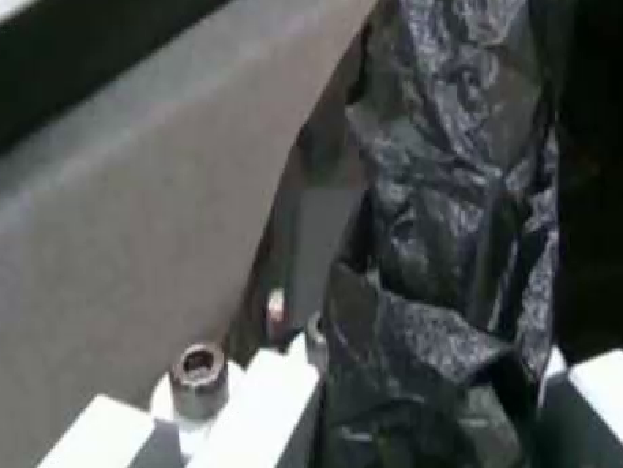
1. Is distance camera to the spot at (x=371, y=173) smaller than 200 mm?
yep
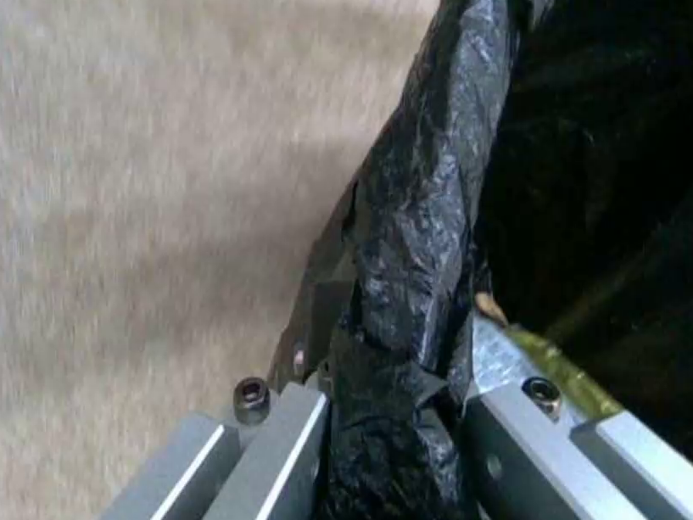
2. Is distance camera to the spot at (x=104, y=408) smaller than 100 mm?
nope
